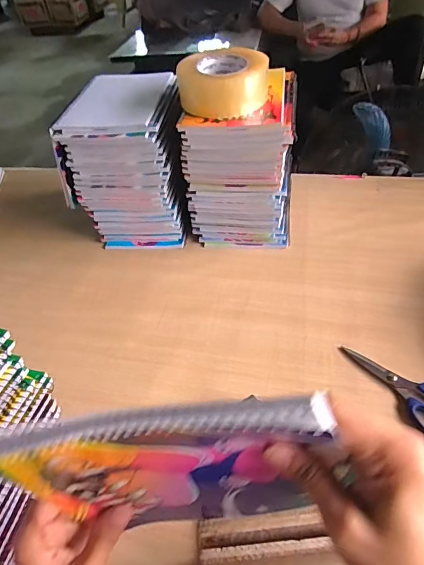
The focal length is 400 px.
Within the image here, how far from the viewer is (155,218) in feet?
2.338

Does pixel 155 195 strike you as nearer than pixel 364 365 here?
No

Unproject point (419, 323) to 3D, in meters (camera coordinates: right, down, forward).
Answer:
(0.292, 0.058, 0.567)

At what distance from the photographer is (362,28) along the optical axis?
213.0cm

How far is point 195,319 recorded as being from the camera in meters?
0.617

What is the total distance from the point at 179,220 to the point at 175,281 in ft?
0.382

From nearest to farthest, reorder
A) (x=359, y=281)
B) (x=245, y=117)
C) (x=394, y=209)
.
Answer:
(x=245, y=117), (x=359, y=281), (x=394, y=209)

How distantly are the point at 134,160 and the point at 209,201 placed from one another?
0.458 feet

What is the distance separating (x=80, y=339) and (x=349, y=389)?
384 mm

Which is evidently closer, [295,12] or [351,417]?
[351,417]

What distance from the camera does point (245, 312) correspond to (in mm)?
615

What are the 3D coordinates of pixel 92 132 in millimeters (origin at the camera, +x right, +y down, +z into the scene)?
(-180, -226, 607)

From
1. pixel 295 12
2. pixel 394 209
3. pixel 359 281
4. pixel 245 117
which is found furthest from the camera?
pixel 295 12

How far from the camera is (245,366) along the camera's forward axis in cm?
55.3

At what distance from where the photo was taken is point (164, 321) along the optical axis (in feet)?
2.046

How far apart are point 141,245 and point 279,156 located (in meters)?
0.307

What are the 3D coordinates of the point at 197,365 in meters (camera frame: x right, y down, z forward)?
(-0.020, 0.116, 0.561)

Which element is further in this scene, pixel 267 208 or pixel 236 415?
pixel 267 208

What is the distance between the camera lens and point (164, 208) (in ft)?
2.275

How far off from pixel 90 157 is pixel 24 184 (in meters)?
0.461

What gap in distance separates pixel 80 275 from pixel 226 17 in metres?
2.203

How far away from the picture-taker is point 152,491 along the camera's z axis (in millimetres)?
267

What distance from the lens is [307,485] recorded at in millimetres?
211
